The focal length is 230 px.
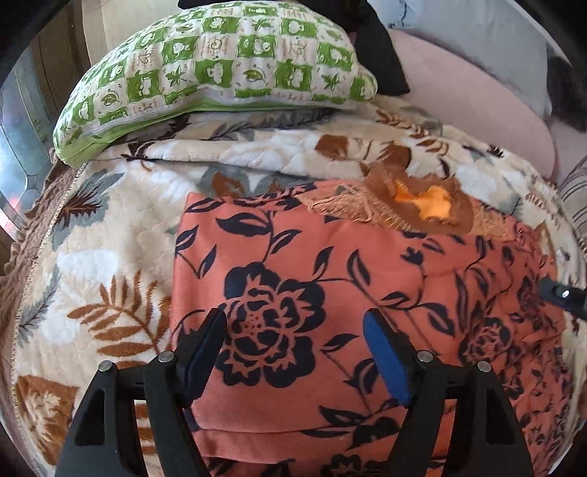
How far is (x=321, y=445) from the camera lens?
0.274 feet

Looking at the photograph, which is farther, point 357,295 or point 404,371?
point 357,295

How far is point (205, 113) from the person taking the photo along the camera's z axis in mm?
260

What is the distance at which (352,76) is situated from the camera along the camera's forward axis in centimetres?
21.1

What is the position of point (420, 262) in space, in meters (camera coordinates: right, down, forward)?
(0.096, 0.007, 0.150)

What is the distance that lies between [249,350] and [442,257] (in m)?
0.158

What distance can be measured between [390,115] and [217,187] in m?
0.325

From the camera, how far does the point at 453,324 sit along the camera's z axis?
4.76 inches

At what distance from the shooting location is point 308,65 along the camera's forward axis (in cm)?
20.1

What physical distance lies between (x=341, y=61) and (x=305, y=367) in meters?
0.313

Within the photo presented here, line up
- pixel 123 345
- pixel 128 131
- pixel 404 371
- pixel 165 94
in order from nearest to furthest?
pixel 404 371, pixel 123 345, pixel 165 94, pixel 128 131

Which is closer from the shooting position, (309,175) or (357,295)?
(357,295)

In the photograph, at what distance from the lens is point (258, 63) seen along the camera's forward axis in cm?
19.1

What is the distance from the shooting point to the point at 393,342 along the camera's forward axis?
80 mm

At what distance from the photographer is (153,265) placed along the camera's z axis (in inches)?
6.36

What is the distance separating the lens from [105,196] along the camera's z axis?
20.5cm

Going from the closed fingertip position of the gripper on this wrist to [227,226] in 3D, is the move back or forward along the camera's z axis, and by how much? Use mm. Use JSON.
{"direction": "forward", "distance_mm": 24}

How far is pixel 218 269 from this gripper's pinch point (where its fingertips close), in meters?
0.052

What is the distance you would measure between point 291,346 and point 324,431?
5.2cm

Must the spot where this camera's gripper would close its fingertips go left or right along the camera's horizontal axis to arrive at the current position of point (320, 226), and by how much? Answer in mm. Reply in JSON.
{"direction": "right", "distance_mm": 21}

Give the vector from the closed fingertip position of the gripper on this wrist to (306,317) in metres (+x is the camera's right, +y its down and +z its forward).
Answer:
(0.008, 0.002, -0.006)

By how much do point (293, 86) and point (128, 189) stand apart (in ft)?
0.774

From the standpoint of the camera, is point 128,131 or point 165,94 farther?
point 128,131

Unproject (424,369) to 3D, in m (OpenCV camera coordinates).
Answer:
(0.047, 0.041, 0.062)

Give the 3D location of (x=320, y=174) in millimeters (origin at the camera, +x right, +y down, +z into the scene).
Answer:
(28, -78, 214)

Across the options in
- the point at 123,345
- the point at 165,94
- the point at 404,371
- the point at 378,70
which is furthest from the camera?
the point at 378,70

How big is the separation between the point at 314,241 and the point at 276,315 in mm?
58
